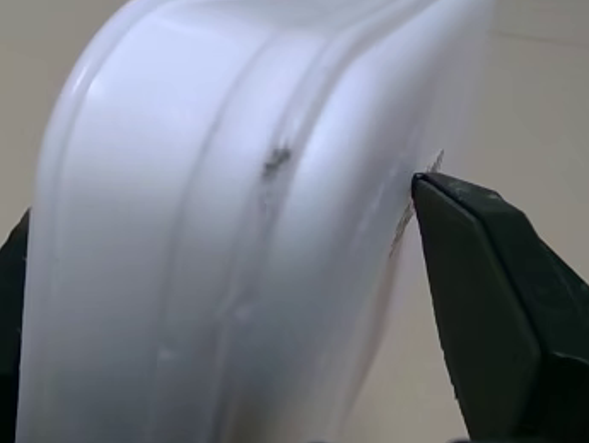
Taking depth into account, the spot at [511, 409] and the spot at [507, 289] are 14 mm apart.
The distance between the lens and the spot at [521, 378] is 82 mm.
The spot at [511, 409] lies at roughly 84 mm from the camera.
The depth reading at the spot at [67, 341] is 77 mm.
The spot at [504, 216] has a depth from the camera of 102 mm.
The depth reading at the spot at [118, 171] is 74 mm.
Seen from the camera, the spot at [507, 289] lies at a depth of 89 mm.
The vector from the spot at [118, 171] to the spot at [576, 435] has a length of 59 mm.
